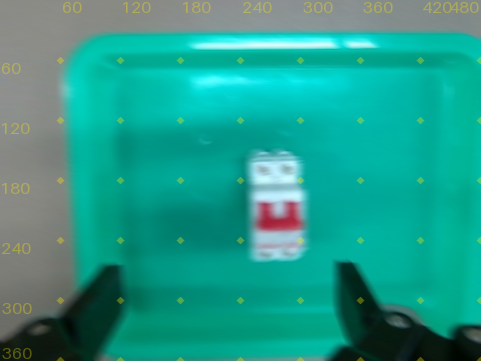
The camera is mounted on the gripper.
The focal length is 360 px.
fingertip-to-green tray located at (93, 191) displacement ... Left 0.115 m; up 0.002 m; forward 0.126 m
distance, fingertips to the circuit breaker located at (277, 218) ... 0.088 m
